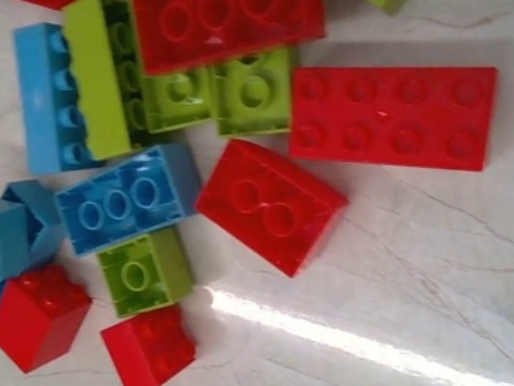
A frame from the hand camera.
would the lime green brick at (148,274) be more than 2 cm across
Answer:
yes
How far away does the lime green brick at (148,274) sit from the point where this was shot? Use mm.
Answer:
It's 242 mm away.
